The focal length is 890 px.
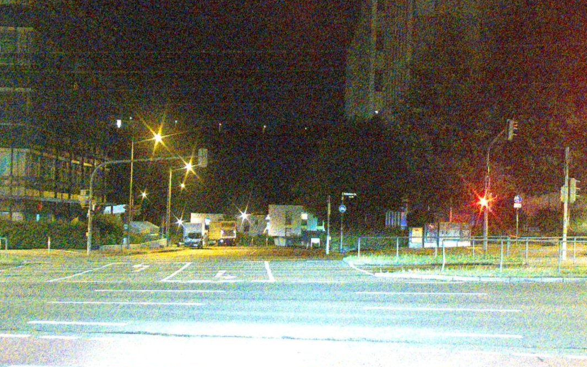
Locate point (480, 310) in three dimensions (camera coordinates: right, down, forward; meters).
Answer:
(3.51, 2.27, 16.48)

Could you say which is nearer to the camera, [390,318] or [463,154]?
[390,318]

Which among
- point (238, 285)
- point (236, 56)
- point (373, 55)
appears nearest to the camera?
point (238, 285)

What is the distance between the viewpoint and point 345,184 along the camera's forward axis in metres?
57.9

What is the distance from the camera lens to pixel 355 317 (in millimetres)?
15121

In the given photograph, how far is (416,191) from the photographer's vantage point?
51.5 metres

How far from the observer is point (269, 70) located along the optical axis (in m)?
31.3

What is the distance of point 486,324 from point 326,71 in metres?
17.9

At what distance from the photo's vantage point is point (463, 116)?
178 ft

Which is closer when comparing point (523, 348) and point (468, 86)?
point (523, 348)

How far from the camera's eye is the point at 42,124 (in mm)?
60437

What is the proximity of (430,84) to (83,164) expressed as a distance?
30.9m

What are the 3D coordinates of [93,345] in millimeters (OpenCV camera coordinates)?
(-2543, 1965, 11303)

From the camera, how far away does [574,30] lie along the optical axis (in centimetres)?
5318

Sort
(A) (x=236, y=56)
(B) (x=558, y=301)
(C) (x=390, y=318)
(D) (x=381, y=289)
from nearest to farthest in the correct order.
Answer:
(C) (x=390, y=318), (B) (x=558, y=301), (D) (x=381, y=289), (A) (x=236, y=56)

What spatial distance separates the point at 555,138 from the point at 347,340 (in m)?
43.6

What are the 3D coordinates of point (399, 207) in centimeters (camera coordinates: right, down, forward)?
(781, 170, 6486)

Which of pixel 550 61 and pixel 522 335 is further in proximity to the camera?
pixel 550 61

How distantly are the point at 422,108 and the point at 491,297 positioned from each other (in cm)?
4523

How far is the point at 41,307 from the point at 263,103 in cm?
1628

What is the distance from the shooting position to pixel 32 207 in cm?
6085

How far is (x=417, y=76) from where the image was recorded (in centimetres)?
5306

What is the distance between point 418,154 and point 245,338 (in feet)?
140
